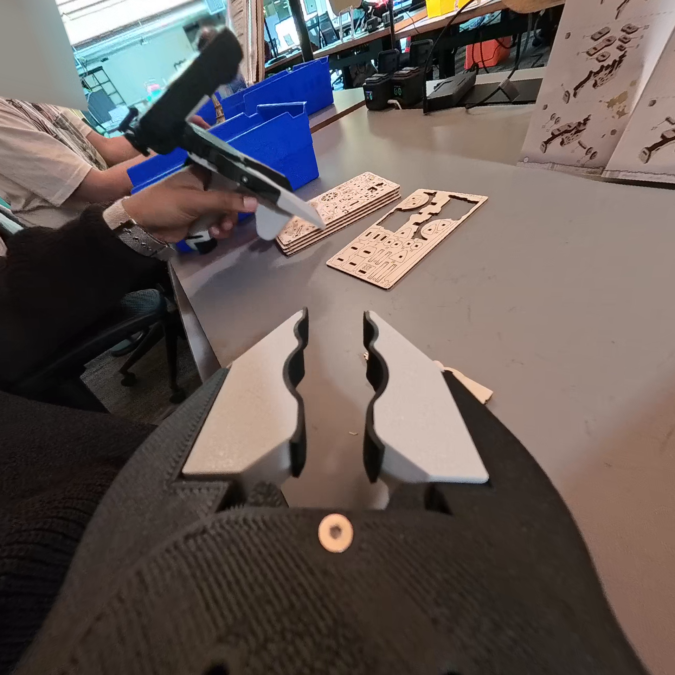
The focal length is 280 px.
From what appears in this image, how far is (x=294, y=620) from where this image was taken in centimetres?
4.1

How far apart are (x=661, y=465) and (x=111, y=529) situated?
0.668ft

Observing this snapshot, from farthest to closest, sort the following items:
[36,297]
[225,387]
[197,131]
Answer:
[36,297]
[197,131]
[225,387]

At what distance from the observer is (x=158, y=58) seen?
4.165 metres

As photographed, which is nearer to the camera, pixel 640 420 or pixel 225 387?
pixel 225 387

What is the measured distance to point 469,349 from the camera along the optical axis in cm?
19.4

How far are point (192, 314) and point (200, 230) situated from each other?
102 millimetres

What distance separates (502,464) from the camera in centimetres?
6.5

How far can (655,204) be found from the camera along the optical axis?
230mm

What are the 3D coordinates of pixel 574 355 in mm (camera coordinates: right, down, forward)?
(143, 11, 170)

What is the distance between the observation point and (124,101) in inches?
161.95

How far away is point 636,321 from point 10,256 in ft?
1.812

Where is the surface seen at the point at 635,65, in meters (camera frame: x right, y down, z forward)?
(0.244, -0.223, 0.232)

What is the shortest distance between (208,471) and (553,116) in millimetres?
420

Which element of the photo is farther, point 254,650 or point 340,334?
point 340,334

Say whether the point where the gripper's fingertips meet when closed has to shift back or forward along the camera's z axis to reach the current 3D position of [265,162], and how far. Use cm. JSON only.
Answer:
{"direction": "forward", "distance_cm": 28.1}

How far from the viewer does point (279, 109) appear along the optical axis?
1.600 feet

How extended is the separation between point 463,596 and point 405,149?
1.826ft

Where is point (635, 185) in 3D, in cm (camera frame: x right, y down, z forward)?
(26.5, -13.6, 25.2)

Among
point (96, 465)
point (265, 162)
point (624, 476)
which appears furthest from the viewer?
point (265, 162)

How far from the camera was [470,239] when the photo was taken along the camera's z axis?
0.879 ft

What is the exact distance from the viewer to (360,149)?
526 mm

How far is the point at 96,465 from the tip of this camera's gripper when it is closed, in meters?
0.203

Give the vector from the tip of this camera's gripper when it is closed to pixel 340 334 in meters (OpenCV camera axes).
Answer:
(0.003, 0.012, 0.085)

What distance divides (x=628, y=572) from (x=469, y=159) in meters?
0.429

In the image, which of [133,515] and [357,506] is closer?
[133,515]

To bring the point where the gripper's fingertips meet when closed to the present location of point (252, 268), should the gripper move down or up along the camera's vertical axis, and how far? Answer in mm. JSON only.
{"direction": "up", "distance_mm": 72}
